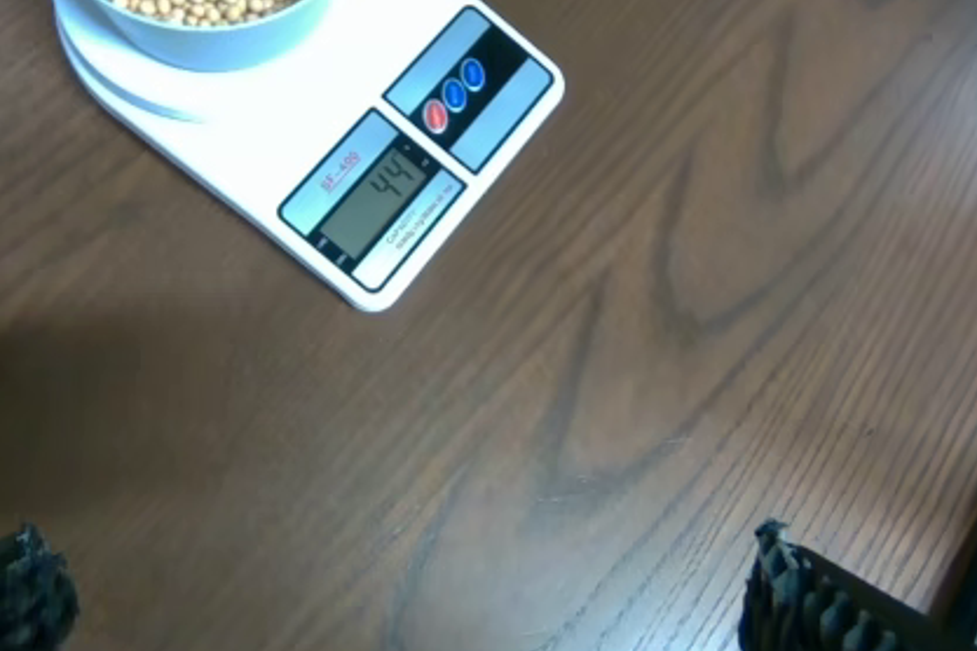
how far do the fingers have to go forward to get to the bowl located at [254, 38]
Approx. 23.1 cm

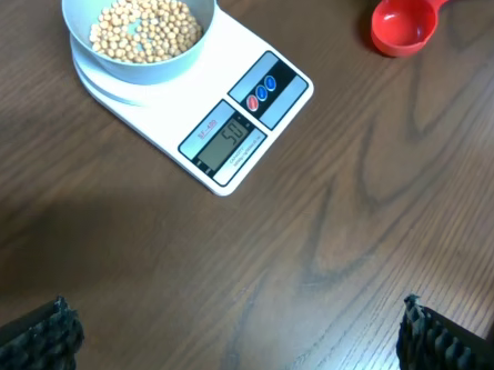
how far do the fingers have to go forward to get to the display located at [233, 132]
Approx. 25.8 cm

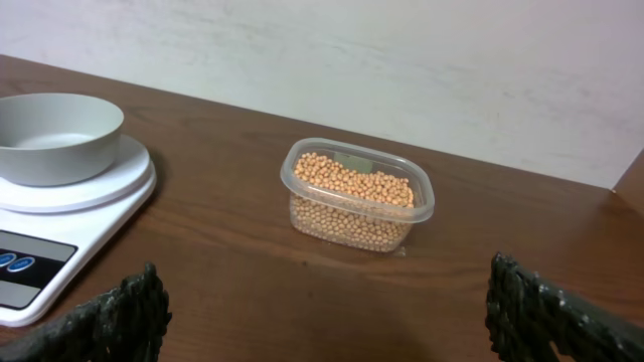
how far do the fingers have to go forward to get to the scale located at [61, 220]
Approx. 17.1 cm

